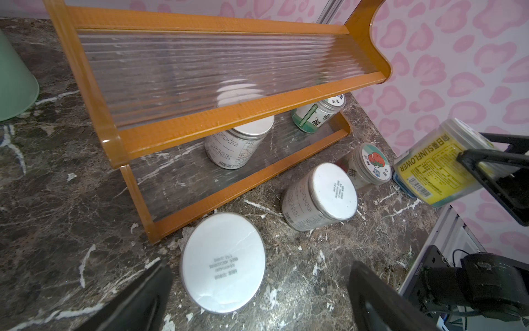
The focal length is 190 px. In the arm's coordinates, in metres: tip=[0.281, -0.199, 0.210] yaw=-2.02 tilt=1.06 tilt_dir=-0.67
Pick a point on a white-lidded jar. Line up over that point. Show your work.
White-lidded jar: at (223, 258)
Spot straight below the gripper: (219, 277)
Offset right in the image ~ 0.002 m
Offset up in the image ~ 0.014 m
Image right, in the arm's axes = (cos(yaw), sin(yaw)) = (cos(-2.02), sin(-2.02)) = (-0.434, -0.901)
Image up, in the arm's axes = (-sin(yaw), cos(yaw)) = (0.901, -0.434)
Move = offset right * image right + offset up * image up = 0.002 * (-0.434, -0.901) + 0.014 * (0.901, -0.434) = (0.012, -0.008) m
New position = tip + move = (0.281, -0.199) + (0.012, -0.008) = (0.293, -0.207) m
Length of the move = sqrt(0.012**2 + (-0.008)**2) = 0.014 m
Lined up before the move (within 0.02 m)? 0.014 < 0.02, so yes
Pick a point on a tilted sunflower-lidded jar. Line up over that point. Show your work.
Tilted sunflower-lidded jar: at (429, 171)
Spot straight below the gripper: (219, 277)
Offset right in the image ~ 0.247 m
Offset up in the image ~ 0.111 m
Image right, in the arm's axes = (cos(yaw), sin(yaw)) = (cos(-2.02), sin(-2.02)) = (-0.434, -0.901)
Image up, in the arm's axes = (-sin(yaw), cos(yaw)) = (0.901, -0.434)
Move = offset right * image right + offset up * image up = 0.247 * (-0.434, -0.901) + 0.111 * (0.901, -0.434) = (-0.007, -0.271) m
New position = tip + move = (0.281, -0.199) + (-0.007, -0.271) = (0.274, -0.470) m
Length of the move = sqrt((-0.007)**2 + (-0.271)**2) = 0.271 m
Lined up before the move (within 0.02 m)? 0.271 >= 0.02, so no
